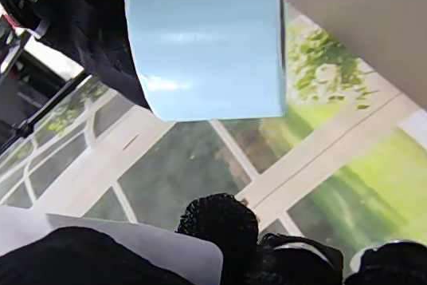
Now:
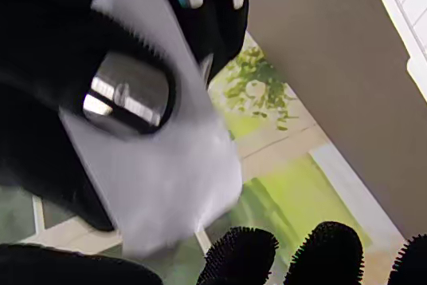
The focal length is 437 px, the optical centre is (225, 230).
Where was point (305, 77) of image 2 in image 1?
[378, 45]
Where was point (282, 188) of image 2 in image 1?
[375, 170]
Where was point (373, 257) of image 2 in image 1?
out of view
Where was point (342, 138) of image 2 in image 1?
out of view
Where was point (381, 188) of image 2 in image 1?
out of view
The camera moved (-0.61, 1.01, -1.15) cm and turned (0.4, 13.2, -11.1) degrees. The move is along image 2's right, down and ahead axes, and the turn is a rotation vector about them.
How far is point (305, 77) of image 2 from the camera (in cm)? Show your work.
Same point in image 1: (378, 45)
Lens distortion: small
Corrected for the turn = (378, 45) rotated by (-0.4, -13.2, 11.1) degrees = (302, 81)
Shift in y = 81 - 77 = 4 px, too small to triangulate
Depth ≈ 56.3 cm
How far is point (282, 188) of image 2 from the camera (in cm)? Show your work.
Same point in image 1: (375, 170)
Lens distortion: small
Corrected for the turn = (375, 170) rotated by (-0.4, -13.2, 11.1) degrees = (277, 195)
Shift in y = 195 - 188 = 7 px, too small to triangulate
Depth ≈ 59.0 cm
